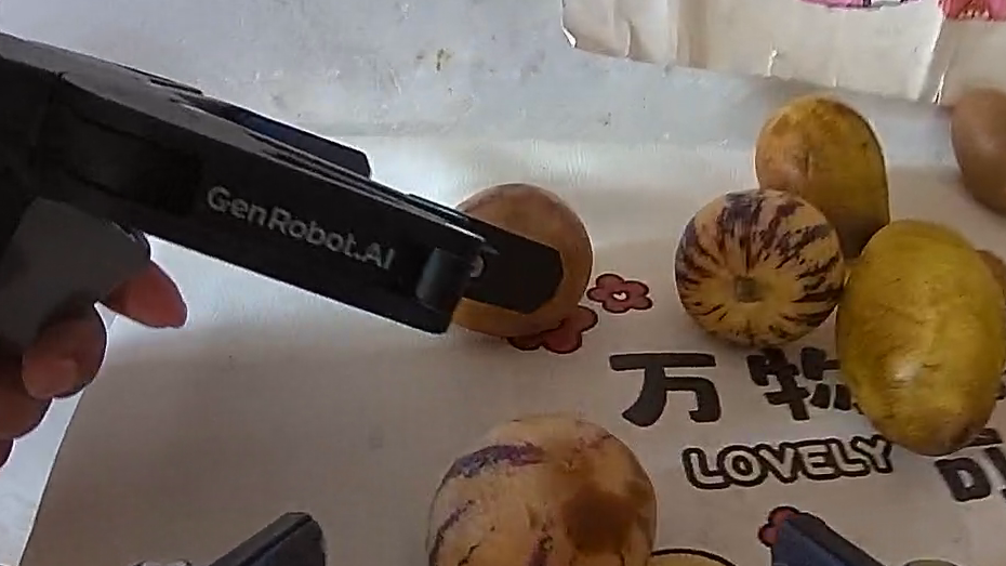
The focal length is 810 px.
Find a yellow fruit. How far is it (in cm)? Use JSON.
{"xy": [758, 265], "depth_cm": 23.3}
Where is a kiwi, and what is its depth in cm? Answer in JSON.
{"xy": [1005, 158], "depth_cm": 33.2}
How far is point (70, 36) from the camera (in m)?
0.31
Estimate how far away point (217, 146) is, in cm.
13.9
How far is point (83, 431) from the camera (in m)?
0.21
